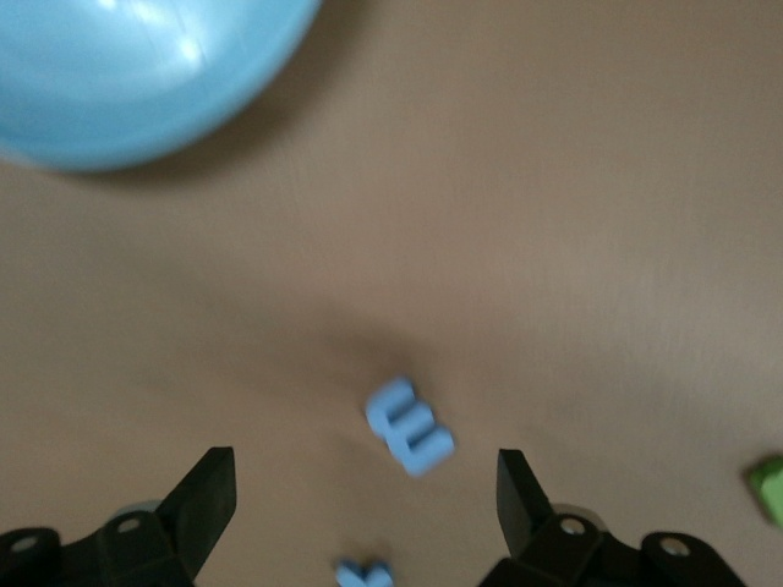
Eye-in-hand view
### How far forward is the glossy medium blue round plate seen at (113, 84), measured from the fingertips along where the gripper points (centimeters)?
2.3 cm

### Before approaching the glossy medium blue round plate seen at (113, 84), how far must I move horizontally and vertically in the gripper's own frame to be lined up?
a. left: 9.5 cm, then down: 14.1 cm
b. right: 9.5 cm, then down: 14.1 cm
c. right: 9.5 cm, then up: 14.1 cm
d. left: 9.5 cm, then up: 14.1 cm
d

